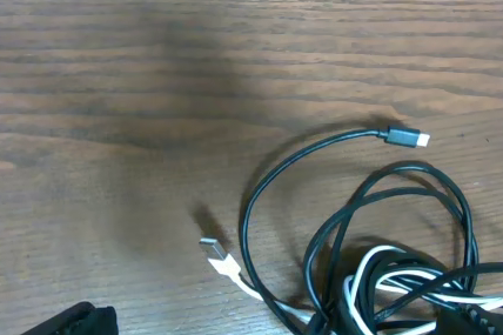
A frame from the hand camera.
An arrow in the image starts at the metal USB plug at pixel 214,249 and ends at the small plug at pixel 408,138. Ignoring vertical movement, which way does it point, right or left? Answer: right
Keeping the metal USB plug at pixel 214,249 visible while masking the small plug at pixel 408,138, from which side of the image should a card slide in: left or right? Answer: right
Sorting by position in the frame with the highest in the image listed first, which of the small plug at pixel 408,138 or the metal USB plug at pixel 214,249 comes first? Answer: the small plug
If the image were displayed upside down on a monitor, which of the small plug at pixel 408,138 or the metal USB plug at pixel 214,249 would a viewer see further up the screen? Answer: the metal USB plug
